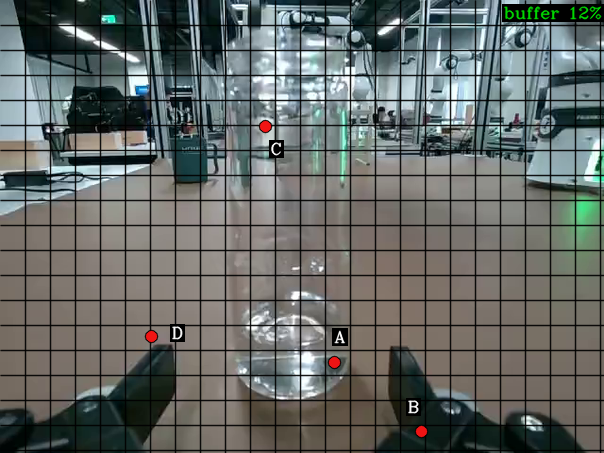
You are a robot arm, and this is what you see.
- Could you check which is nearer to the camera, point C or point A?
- point C
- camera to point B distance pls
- 83 mm
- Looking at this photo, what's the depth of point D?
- 234 mm
